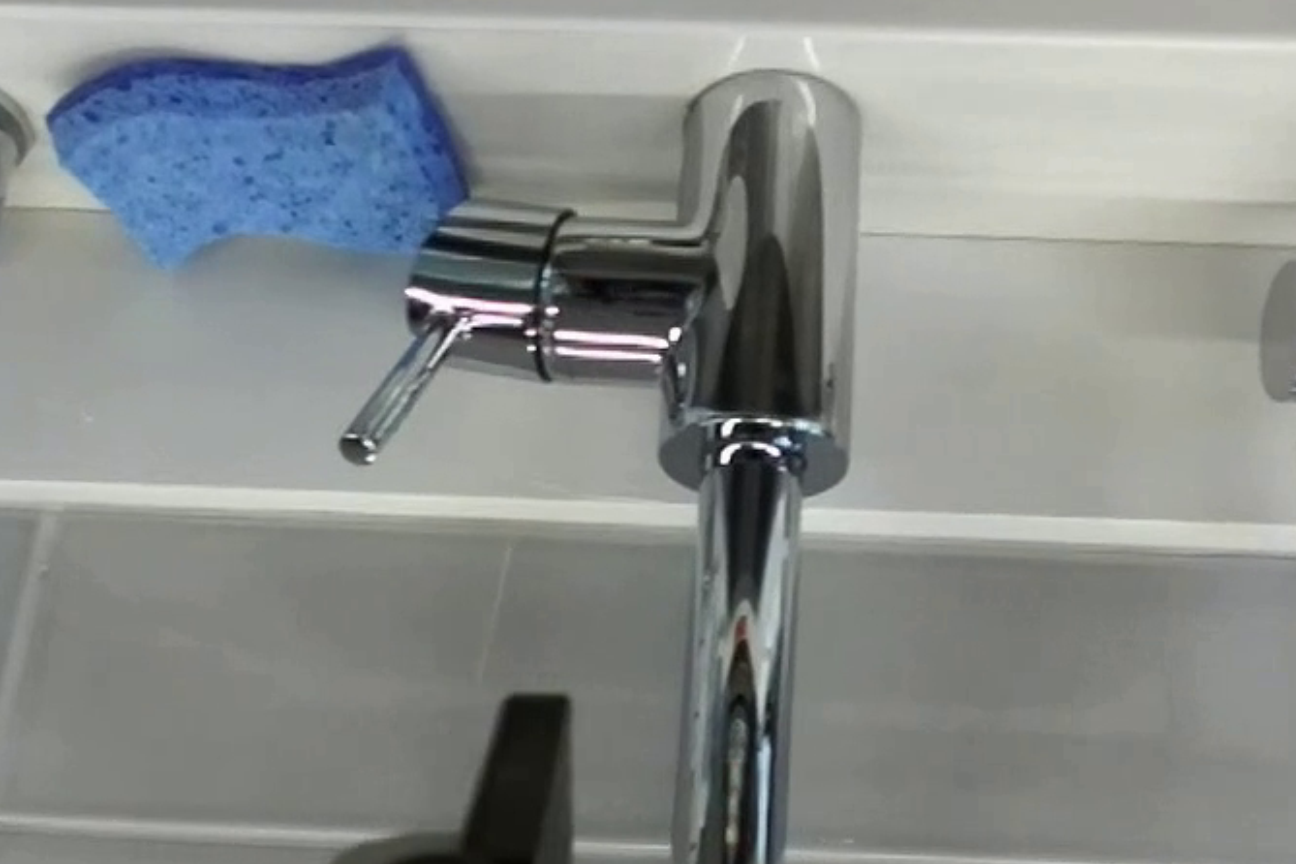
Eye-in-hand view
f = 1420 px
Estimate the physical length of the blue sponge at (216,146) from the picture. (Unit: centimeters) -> approximately 11.1 cm
